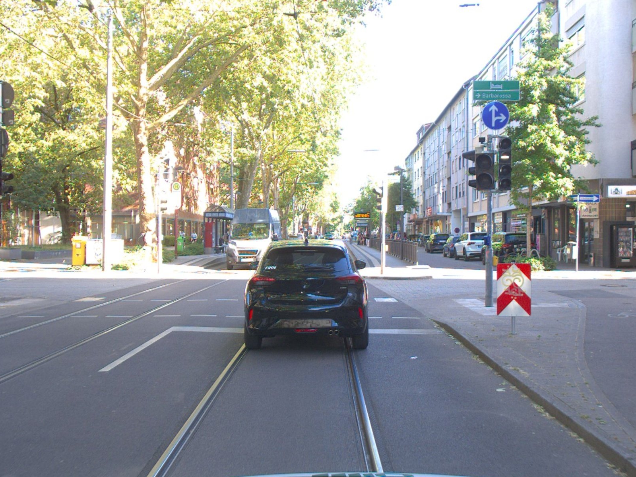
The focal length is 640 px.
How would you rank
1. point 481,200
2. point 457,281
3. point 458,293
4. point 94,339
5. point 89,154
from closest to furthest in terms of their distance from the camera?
point 94,339, point 458,293, point 457,281, point 89,154, point 481,200

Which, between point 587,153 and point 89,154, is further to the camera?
point 89,154

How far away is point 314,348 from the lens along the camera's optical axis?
8507 millimetres

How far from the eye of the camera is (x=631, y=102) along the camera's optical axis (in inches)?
1155

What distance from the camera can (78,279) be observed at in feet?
72.5

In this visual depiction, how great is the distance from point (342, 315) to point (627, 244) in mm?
25251

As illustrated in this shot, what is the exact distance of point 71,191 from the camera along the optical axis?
158 ft

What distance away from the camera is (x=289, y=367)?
754cm

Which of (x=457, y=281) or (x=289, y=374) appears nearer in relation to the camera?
(x=289, y=374)

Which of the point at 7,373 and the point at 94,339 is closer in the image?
the point at 7,373

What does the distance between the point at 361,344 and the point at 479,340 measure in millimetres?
1674

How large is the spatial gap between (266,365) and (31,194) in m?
36.3

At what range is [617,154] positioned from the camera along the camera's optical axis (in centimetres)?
2937

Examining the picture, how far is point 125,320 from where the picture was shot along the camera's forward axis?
11806 millimetres

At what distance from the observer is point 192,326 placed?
1080cm

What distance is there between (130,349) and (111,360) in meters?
0.99

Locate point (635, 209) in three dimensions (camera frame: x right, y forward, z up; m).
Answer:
(15.63, 31.33, 1.35)

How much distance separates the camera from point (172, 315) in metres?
12.3

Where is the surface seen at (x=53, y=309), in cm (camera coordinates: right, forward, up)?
(-565, 1380, -143)

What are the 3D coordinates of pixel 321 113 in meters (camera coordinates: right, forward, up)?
(0.36, 65.55, 12.20)

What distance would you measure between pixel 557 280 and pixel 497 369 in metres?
14.3

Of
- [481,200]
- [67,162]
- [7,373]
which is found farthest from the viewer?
[481,200]

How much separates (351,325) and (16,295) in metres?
11.9
